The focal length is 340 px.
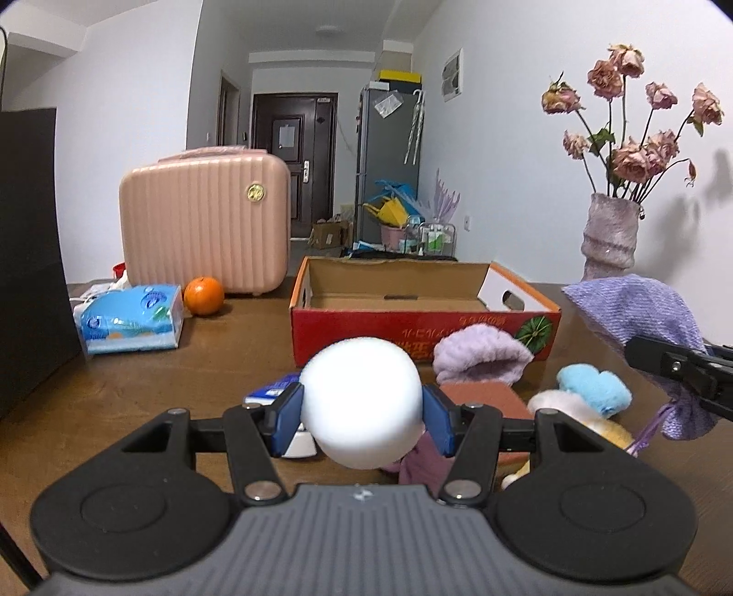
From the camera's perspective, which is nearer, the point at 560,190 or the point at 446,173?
the point at 560,190

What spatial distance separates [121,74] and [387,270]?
311.2 cm

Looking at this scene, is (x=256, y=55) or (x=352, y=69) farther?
(x=352, y=69)

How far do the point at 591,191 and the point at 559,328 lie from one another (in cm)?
70.4

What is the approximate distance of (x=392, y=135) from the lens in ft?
9.207

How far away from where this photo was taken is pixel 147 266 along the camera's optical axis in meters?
0.502

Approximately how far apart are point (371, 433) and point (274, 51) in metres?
4.916

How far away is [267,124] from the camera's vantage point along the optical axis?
4159 mm

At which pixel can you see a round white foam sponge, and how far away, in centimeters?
(362, 404), 12.6 centimeters

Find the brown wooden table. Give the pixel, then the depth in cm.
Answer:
(138, 390), 29.8 cm

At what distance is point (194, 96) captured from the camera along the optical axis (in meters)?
2.170

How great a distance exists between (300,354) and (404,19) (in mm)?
3459

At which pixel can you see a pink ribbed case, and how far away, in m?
(206, 225), 0.496 m

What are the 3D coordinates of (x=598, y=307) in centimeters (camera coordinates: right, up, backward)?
(13.3, -0.1, -16.3)

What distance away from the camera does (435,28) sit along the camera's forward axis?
2.175m

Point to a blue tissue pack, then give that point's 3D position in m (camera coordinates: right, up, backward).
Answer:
(133, 319), at (-0.282, -0.015, -0.350)

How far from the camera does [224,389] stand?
0.321 m

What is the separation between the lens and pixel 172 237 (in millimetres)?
493

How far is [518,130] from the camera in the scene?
129.1cm

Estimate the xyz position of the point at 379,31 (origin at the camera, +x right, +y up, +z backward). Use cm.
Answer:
(16.0, 304.4, -288.8)

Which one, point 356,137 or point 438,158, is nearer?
point 438,158
